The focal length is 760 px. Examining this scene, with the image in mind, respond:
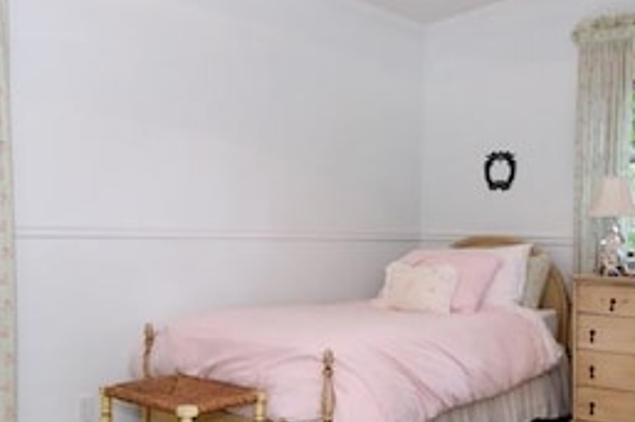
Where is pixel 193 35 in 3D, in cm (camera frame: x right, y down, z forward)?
(-62, -91, 410)

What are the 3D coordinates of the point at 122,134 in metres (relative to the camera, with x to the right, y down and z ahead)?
(-0.91, -0.36, 3.80)

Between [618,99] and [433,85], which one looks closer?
[618,99]

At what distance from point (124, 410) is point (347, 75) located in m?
2.50

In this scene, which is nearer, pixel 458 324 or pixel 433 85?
pixel 458 324

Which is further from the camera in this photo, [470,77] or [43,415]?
[470,77]

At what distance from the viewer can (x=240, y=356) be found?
10.6ft

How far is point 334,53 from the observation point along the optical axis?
4.91m

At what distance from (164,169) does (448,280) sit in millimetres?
1580

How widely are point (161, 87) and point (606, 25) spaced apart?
101 inches

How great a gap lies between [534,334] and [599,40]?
181cm

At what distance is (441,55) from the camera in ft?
17.8

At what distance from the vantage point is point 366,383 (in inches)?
116

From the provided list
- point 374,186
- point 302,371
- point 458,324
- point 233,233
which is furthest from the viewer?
point 374,186

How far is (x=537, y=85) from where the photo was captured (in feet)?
15.8

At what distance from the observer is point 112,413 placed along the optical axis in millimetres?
3504

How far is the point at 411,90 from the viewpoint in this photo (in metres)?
5.45

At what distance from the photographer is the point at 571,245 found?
179 inches

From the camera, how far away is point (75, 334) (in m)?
3.60

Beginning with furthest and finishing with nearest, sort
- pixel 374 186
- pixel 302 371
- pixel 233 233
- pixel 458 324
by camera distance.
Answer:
pixel 374 186 → pixel 233 233 → pixel 458 324 → pixel 302 371

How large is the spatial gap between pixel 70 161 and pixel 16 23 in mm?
620

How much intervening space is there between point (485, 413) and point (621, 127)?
73.8 inches

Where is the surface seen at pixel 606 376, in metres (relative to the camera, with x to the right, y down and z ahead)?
(1.54, 0.88, 3.83)
